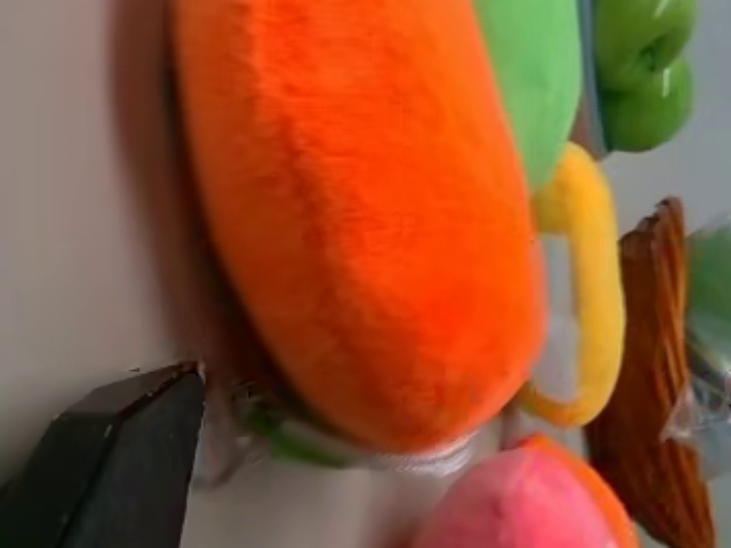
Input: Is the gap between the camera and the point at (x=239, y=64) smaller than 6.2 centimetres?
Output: nope
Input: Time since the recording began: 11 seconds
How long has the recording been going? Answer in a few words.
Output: 11 seconds
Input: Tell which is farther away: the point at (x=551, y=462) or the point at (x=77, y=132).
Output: The point at (x=551, y=462) is farther.
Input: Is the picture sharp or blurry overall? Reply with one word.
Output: Blurry
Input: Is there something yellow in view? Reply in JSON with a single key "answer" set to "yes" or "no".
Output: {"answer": "yes"}
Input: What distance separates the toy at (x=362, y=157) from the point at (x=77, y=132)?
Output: Best guess: 3.3 centimetres.
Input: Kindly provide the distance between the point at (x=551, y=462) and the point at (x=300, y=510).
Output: Close to 6.1 centimetres.
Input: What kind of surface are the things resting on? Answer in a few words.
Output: A plain, pale surface
